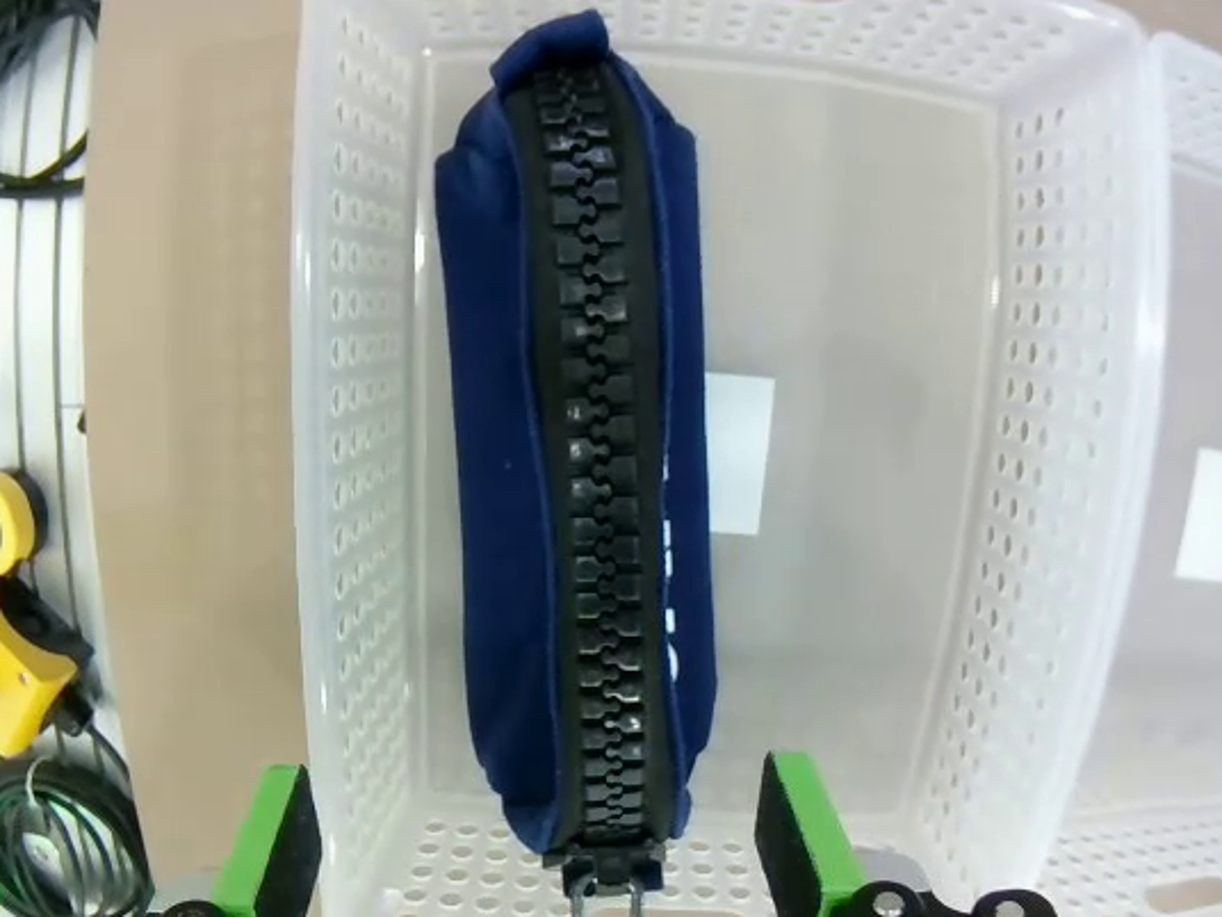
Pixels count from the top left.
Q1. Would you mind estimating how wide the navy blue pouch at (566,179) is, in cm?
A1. My estimate is 7 cm.

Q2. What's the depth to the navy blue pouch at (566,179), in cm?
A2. Approximately 16 cm.

